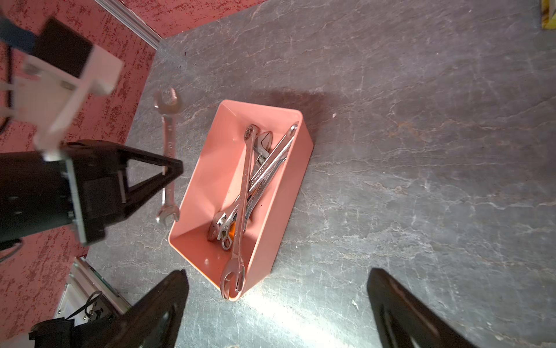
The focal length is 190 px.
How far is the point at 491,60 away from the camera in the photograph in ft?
0.782

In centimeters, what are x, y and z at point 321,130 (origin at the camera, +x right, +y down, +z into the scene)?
(7.8, -6.3, 32.3)

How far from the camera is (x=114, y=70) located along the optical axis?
0.165m

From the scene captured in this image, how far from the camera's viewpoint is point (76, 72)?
5.81 inches

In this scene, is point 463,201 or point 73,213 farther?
point 463,201

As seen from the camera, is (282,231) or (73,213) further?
(282,231)

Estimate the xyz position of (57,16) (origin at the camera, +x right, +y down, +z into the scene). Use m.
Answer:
(-0.585, -0.388, 0.522)

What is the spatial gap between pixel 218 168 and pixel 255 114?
0.367 ft

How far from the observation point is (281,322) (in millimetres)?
282

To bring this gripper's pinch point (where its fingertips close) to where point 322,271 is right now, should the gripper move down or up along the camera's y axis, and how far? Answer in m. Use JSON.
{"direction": "down", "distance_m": 0.080}

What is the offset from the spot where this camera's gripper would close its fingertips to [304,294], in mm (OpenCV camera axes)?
(42, 112, 181)

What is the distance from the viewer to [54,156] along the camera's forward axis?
14.4 cm

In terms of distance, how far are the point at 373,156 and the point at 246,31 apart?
0.418 meters

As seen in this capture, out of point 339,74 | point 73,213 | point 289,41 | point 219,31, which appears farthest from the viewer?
point 219,31

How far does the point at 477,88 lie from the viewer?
0.783ft

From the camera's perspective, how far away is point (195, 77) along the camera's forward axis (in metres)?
0.538

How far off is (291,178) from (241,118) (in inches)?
6.16

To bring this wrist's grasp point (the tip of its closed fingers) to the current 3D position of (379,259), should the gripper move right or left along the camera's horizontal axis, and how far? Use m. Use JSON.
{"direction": "right", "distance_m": 0.131}

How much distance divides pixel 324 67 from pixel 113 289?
67.7 centimetres

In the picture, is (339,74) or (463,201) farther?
(339,74)

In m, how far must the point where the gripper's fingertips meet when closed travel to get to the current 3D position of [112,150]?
0.157

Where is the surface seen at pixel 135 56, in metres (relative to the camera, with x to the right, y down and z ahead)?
(-0.489, -0.377, 0.686)

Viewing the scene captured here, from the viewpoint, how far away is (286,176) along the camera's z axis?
0.840 ft

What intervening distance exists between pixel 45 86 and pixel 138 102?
0.689 m

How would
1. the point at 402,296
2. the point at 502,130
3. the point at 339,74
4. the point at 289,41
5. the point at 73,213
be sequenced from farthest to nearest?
the point at 289,41 → the point at 339,74 → the point at 502,130 → the point at 73,213 → the point at 402,296

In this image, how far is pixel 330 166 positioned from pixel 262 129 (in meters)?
0.144

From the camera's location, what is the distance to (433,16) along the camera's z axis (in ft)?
0.926
